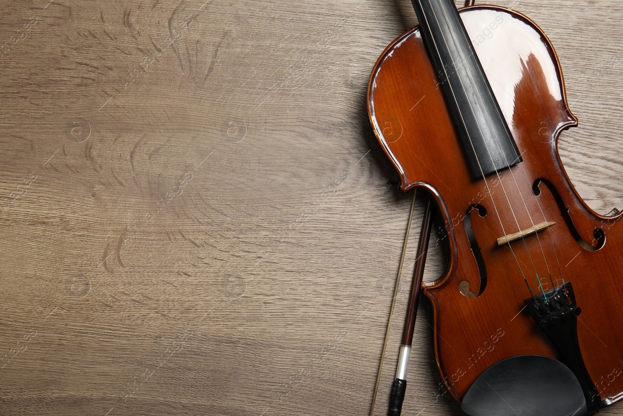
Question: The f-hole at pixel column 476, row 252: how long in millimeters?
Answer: It comes to about 78 mm.

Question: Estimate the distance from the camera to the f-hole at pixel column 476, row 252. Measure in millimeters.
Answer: Roughly 382 mm from the viewpoint.

